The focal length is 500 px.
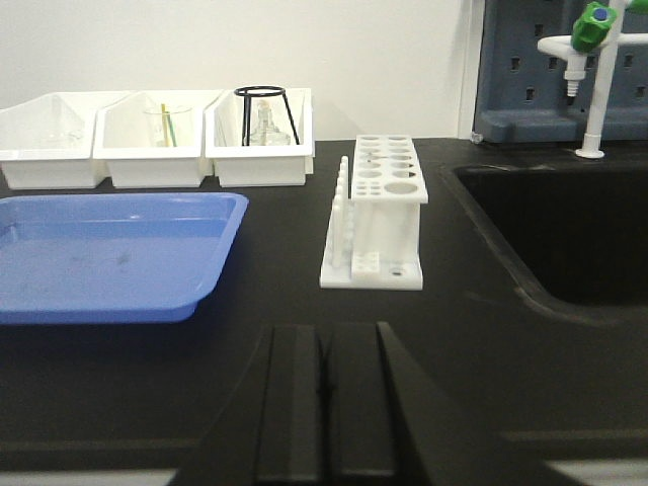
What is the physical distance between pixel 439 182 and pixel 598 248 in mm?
322

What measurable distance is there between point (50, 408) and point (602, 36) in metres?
0.684

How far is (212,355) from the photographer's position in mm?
399

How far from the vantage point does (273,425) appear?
8.1 centimetres

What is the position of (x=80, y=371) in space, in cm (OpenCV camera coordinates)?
(-18.6, 11.0, 38.8)

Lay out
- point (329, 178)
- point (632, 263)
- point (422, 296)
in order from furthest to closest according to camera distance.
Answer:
point (632, 263) → point (329, 178) → point (422, 296)

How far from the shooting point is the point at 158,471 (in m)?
0.331

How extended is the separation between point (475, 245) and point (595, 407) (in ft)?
0.797

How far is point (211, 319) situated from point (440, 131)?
70.4cm

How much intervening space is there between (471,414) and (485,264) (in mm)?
215

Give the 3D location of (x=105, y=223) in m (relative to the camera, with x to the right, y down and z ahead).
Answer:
(-0.274, -0.006, 0.637)

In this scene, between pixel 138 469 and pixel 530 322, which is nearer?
pixel 138 469

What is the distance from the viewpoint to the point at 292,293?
1.575 ft

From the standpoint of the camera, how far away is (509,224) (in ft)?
2.756

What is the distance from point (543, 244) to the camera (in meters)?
0.855

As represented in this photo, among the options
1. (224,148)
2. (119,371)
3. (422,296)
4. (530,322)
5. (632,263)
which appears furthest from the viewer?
(632,263)

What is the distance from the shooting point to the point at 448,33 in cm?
92.7

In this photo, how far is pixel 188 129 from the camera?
2.637ft

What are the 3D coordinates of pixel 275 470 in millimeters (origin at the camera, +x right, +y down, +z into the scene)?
(-6, 34, 70)

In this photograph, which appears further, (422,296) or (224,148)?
(224,148)

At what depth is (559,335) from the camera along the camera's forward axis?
0.411m

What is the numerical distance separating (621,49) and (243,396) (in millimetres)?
1049

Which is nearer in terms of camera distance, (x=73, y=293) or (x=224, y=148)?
(x=73, y=293)
